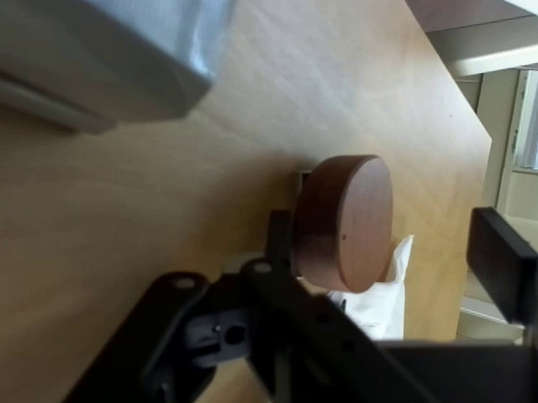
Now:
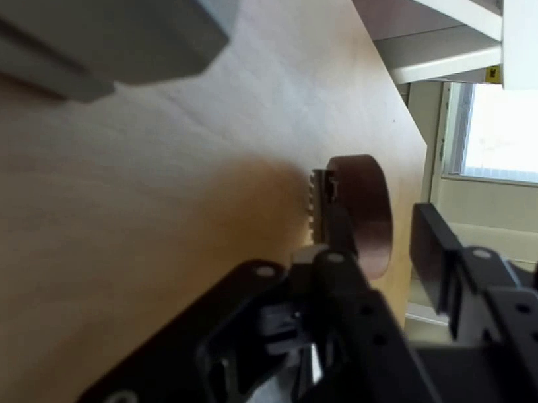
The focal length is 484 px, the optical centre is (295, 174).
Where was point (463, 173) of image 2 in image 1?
[537, 166]
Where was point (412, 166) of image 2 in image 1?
[472, 160]
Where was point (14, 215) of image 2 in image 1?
[48, 216]
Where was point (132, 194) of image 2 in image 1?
[159, 196]
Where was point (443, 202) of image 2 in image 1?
[514, 197]
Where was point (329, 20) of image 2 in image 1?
[374, 19]
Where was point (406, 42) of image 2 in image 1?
[470, 32]
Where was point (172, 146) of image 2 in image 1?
[200, 151]
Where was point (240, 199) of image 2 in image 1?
[271, 198]
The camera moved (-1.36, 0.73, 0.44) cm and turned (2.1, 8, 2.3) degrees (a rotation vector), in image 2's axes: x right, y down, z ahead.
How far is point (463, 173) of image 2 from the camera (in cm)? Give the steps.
Match in image 1: (537, 166)
Lens distortion: small
Without the rotation = (537, 166) rotated by (-2.1, -8, -2.3) degrees = (457, 176)
Shift in x = 457 - 463 = -6 px, too small to triangulate
Estimated depth ≈ 122.9 cm
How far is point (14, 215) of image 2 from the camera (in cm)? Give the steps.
Match in image 1: (48, 216)
Lens distortion: small
Without the rotation = (48, 216) rotated by (-2.1, -8, -2.3) degrees = (-43, 251)
Shift in x = -43 - 14 = -57 px
Pixels from centre = -43 - 295 = -338 px
Depth = (focal length × move right - pixels from centre × move ahead) / shift = (484 × (-1.36) - (-338) × 0.44) / (-57) = (-658.24 - (-148.72)) / (-57) = -509.52 / (-57) = 8.9 cm
